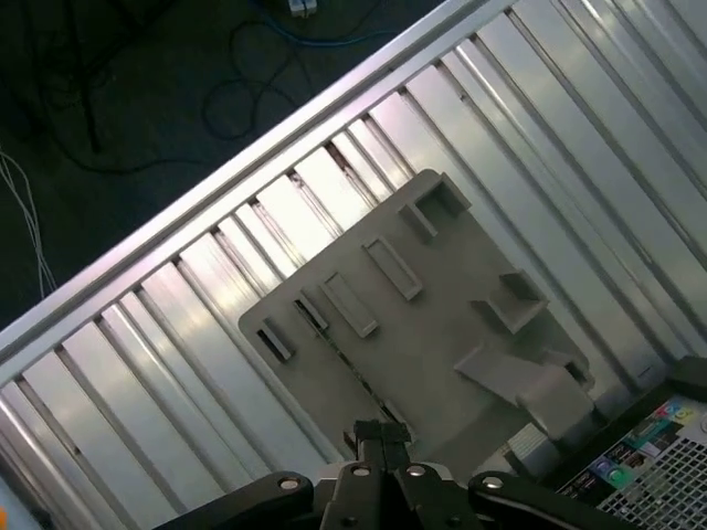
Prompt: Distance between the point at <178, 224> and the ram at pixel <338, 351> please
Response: approx 170 mm

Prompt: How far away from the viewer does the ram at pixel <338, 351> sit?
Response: About 349 mm.

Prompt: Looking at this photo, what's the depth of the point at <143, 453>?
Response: Approximately 354 mm.

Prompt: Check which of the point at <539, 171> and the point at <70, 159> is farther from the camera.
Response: That's the point at <70, 159>.

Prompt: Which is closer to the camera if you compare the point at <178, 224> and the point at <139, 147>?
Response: The nearer one is the point at <178, 224>.

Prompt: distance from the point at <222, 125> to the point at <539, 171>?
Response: That's roughly 994 mm.

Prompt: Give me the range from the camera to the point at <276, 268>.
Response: Somewhere near 364 mm.

